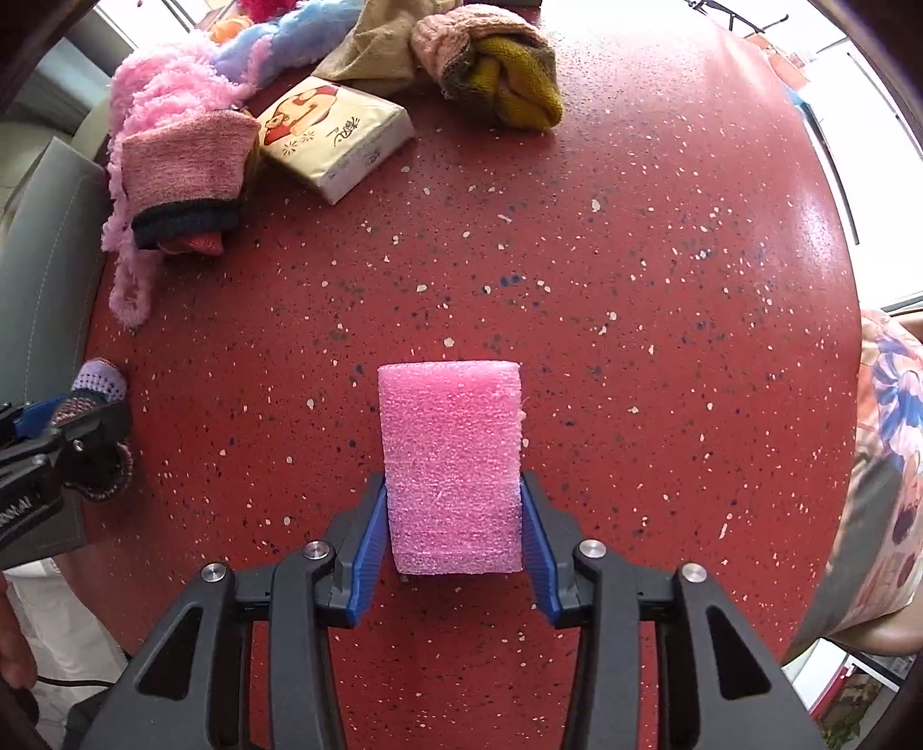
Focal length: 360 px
I'd like to know the width of the pink foam block. Somewhere near 4 cm.
How far into the scene is the pink foam block, counting from the camera? About 10 cm.
